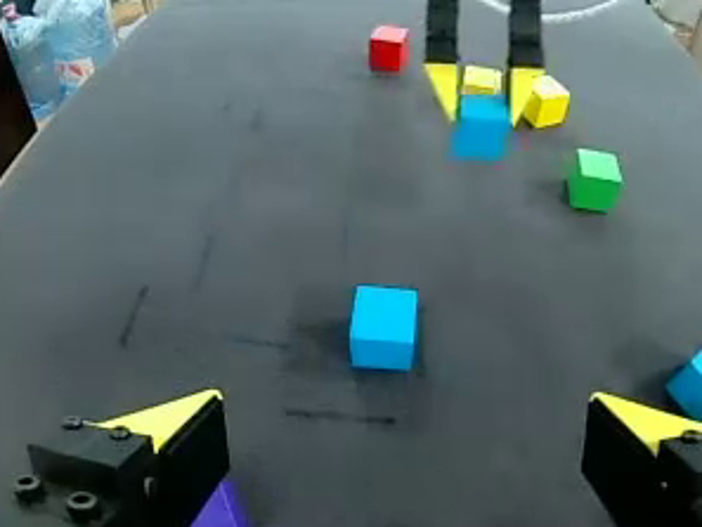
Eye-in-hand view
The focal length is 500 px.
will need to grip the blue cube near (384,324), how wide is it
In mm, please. 30 millimetres
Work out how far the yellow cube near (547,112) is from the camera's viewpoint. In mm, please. 386 millimetres
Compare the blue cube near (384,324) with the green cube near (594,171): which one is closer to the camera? the blue cube
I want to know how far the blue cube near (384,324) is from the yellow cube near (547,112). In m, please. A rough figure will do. 0.24 metres
